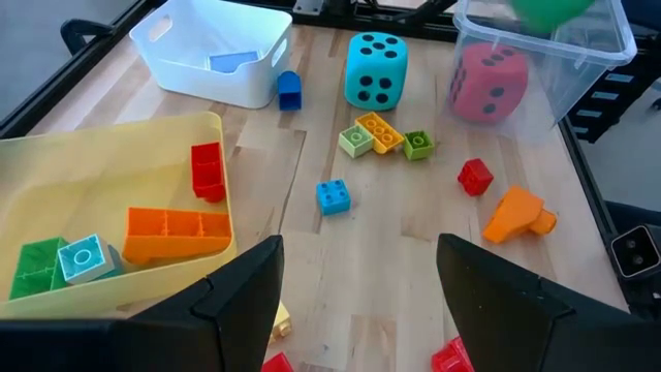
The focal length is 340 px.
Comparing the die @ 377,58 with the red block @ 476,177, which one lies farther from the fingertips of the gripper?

the die

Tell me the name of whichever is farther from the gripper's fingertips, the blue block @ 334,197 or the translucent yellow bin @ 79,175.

the translucent yellow bin

